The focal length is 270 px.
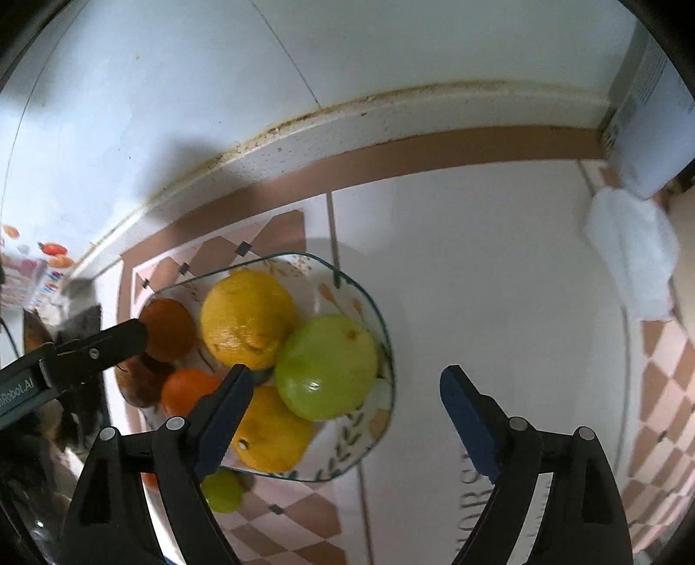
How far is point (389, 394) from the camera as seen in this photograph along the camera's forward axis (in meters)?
0.142

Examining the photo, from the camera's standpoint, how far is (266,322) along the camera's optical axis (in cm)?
14.2

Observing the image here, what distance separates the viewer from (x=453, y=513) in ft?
0.459

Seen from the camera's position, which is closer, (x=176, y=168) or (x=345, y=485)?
(x=345, y=485)

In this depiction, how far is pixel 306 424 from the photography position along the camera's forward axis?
14.9 cm

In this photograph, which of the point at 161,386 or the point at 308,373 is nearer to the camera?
the point at 308,373

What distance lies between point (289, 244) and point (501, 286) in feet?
0.522

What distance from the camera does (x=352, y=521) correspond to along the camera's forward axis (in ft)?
0.525

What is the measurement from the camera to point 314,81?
136 mm

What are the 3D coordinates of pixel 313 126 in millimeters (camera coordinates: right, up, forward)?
(-24, 124, 168)

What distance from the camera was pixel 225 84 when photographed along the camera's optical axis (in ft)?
0.394

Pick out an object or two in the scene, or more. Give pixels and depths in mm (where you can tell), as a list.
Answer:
- green fruit [222, 489]: 160 mm
- white cloth [630, 257]
- glass plate [382, 330]
- spray can [652, 109]
- green apple [326, 365]: 123 mm

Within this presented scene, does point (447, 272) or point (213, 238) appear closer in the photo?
point (447, 272)

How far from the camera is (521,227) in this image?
0.512ft

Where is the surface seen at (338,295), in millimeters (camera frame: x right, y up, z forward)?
(-5, 0, 166)

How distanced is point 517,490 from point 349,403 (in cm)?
9.5

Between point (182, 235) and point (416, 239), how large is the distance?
23.9 cm

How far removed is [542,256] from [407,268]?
0.100 meters
